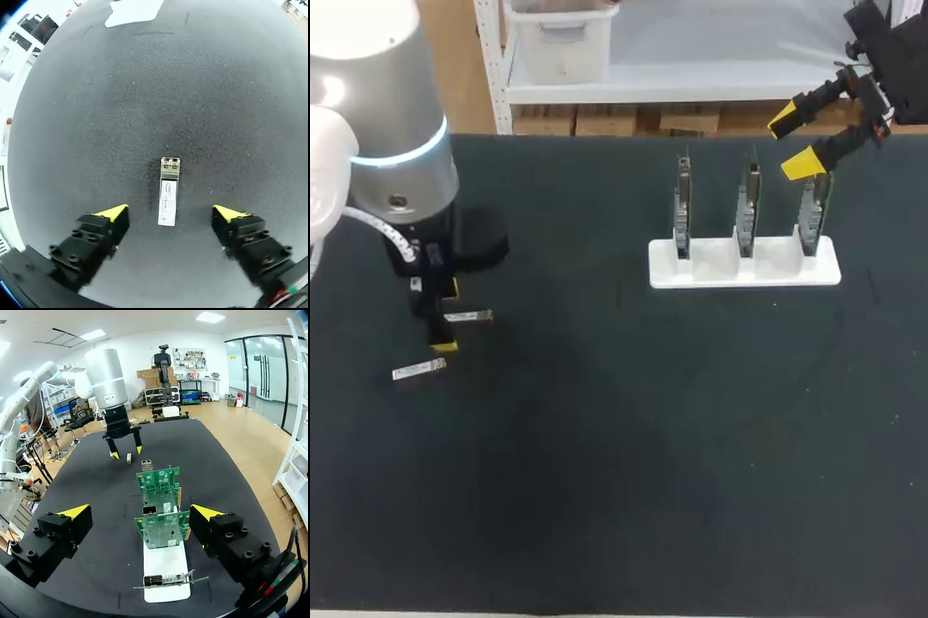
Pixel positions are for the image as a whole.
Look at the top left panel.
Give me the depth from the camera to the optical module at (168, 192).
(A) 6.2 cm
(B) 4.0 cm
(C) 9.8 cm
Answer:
C
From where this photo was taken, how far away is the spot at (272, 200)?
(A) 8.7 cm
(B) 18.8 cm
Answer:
A
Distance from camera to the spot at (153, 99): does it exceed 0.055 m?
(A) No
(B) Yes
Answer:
B
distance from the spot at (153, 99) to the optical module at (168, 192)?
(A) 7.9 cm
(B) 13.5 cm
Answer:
A
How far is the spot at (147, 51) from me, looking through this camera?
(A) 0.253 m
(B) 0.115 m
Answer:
B
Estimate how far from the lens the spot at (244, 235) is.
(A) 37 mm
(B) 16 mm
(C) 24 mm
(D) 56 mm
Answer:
D
